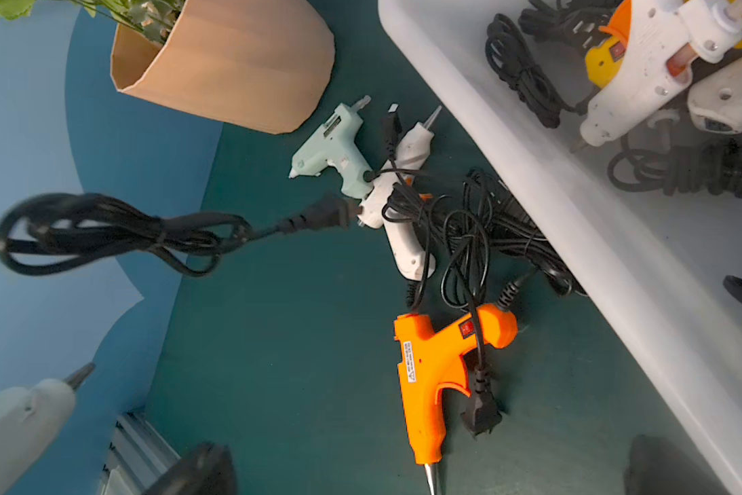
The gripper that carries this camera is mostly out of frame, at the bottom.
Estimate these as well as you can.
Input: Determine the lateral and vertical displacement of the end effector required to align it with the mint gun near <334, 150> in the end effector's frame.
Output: 9.2 cm left, 6.8 cm down
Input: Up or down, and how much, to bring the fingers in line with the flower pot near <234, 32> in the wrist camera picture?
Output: 3.8 cm up
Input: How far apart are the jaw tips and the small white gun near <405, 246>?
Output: 29.6 cm
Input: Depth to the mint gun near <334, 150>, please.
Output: 47.5 cm
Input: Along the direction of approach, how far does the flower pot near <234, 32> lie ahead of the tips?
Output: 39.9 cm
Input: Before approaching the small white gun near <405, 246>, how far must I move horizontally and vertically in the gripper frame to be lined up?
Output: 1.4 cm left, 10.8 cm down
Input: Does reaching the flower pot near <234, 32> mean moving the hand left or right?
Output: left
